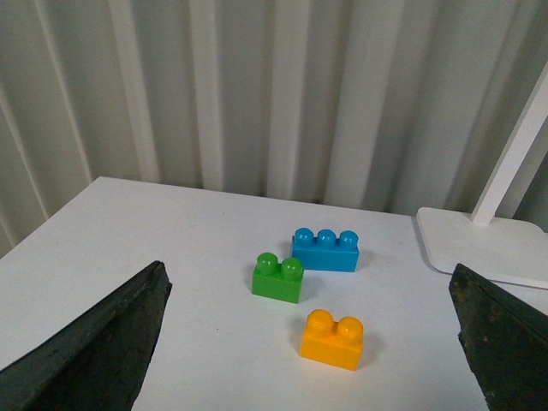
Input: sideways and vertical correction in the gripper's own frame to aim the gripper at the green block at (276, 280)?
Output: left: 5 mm, down: 227 mm
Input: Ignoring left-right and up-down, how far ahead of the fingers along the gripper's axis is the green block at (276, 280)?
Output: about 253 mm
